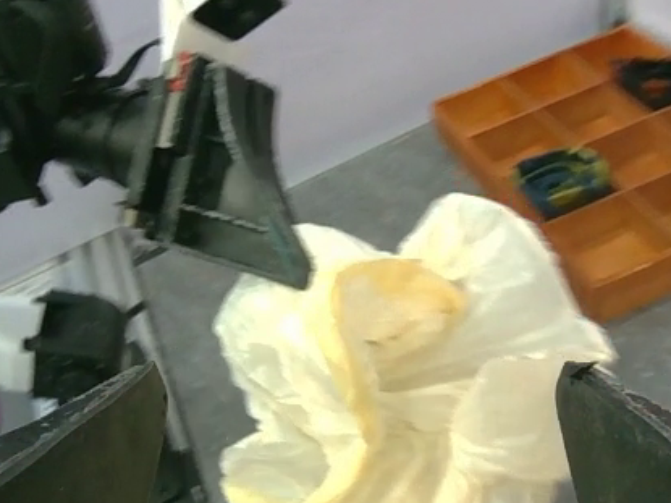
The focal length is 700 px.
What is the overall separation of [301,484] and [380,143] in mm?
575

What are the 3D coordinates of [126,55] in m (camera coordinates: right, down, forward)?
(-0.222, -0.208, 0.773)

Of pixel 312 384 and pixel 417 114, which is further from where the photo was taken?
pixel 417 114

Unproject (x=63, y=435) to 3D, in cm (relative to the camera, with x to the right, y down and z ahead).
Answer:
(-3.9, 2.7, 10.1)

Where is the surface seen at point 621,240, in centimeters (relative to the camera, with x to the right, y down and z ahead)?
(26.9, -1.0, 64.4)

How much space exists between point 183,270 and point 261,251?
44.8 cm

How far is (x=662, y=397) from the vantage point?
524 millimetres

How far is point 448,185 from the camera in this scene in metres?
0.774

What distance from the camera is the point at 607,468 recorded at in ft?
0.378

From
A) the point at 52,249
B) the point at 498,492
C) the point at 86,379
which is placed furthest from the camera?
the point at 52,249

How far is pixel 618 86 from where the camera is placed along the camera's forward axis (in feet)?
2.417

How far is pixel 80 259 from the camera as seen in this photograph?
2.812 ft

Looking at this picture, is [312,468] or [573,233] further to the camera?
[573,233]

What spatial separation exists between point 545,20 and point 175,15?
2.326 feet

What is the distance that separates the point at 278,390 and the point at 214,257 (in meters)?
0.077

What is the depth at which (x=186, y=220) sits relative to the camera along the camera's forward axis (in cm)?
37.1

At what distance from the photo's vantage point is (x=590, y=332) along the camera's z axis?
12.74 inches

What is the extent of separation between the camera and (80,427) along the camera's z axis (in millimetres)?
105

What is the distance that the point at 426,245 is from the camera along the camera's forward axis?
1.129ft

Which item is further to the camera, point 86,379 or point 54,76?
point 86,379

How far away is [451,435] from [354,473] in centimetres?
4.6

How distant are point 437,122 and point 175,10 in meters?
0.491

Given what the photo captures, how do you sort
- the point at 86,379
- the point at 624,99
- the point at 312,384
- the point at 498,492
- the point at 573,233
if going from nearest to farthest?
the point at 498,492, the point at 312,384, the point at 86,379, the point at 573,233, the point at 624,99
